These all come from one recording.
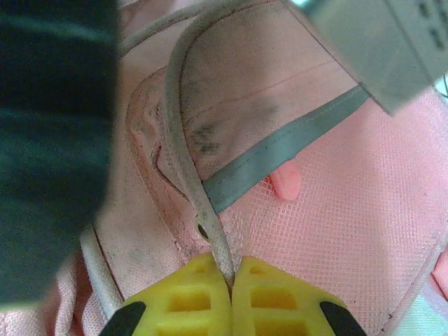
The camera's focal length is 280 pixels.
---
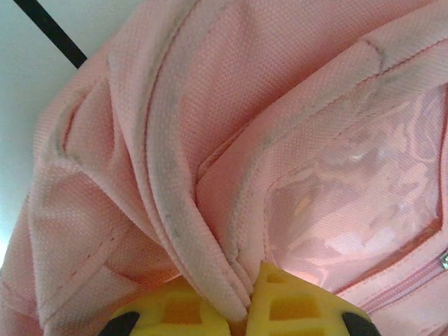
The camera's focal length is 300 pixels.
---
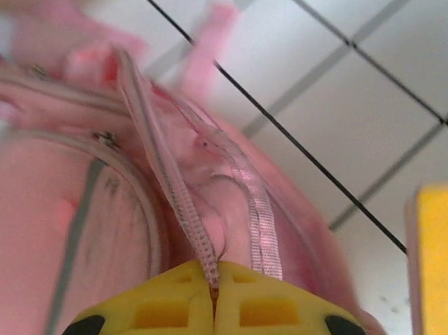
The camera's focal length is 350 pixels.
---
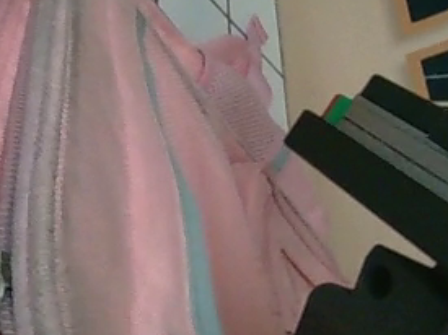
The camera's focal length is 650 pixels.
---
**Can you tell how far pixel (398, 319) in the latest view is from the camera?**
11.0 cm

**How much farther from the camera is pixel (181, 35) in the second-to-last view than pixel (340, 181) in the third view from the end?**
20.6 cm

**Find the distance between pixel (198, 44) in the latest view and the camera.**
46.6 cm

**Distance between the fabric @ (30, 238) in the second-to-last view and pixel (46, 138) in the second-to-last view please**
7.6 cm

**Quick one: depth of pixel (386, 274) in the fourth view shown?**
11.6 cm

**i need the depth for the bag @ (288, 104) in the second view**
7.9 cm

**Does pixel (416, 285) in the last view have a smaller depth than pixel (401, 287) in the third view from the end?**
yes

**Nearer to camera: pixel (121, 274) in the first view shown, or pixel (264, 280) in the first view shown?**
pixel (264, 280) in the first view shown

